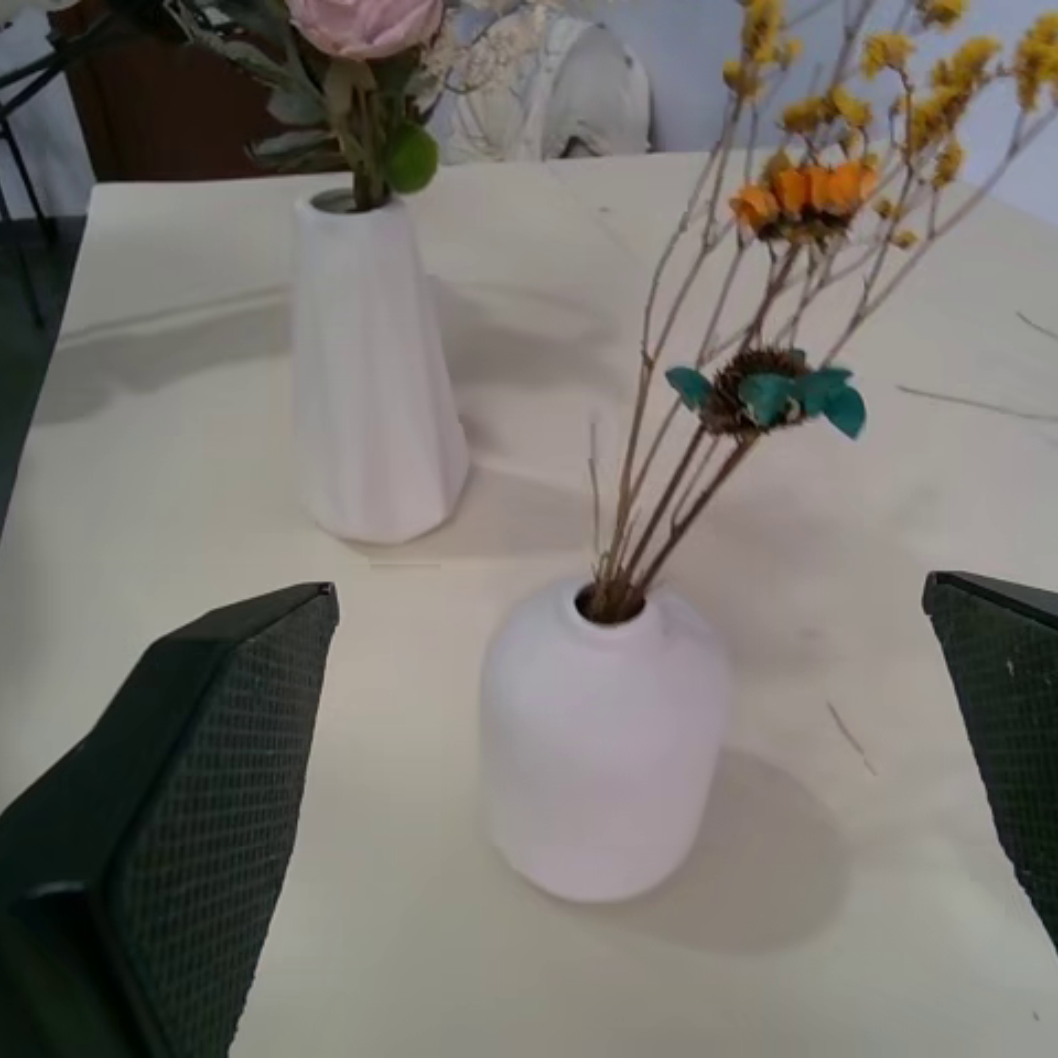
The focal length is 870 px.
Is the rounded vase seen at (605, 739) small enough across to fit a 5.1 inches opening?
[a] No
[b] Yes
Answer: [b]
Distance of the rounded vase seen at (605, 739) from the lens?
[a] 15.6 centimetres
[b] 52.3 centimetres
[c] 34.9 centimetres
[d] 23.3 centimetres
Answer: [d]
